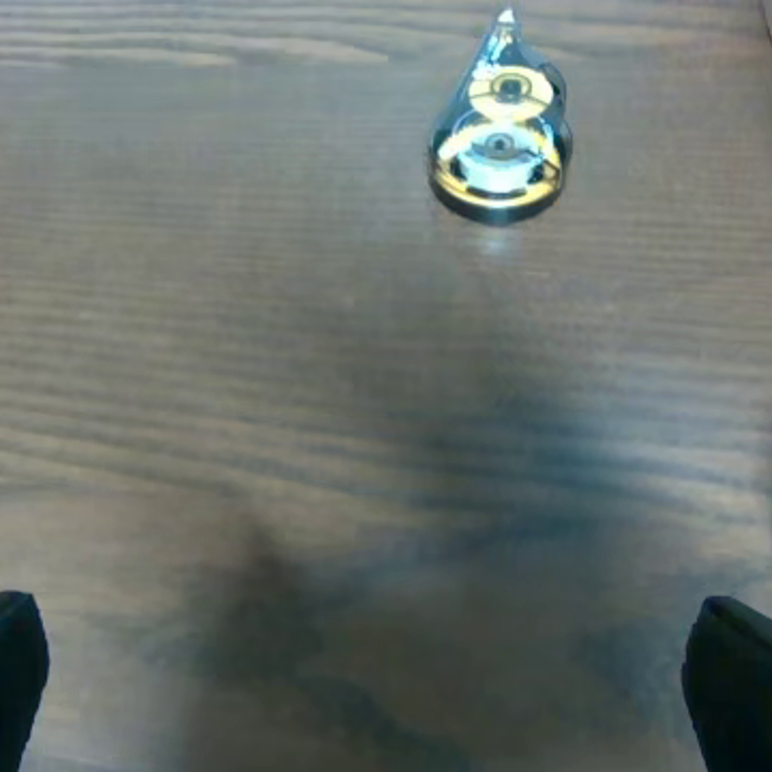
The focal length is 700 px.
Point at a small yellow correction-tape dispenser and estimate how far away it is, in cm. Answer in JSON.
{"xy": [498, 138], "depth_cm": 22.7}
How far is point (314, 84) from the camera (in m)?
0.27
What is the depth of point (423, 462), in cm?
19.0
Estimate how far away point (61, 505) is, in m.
0.19
